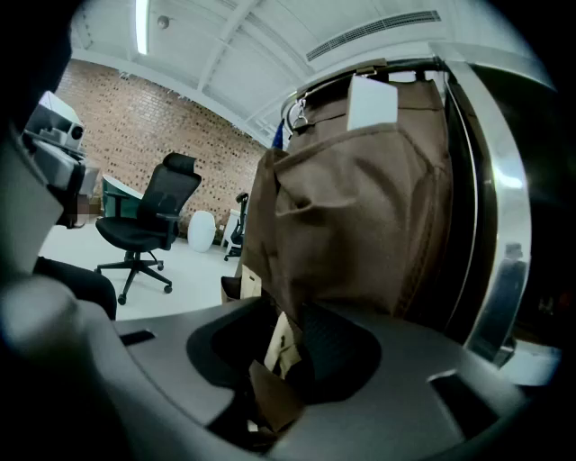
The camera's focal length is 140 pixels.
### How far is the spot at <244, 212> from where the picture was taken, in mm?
roughly 2056 mm

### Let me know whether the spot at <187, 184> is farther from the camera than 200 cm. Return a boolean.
false

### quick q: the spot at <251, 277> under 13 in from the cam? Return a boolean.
true

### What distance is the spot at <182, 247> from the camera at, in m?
roughly 1.880 m

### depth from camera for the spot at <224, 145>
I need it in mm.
roughly 2252 mm

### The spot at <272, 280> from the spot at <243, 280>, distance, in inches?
roughly 2.9 in

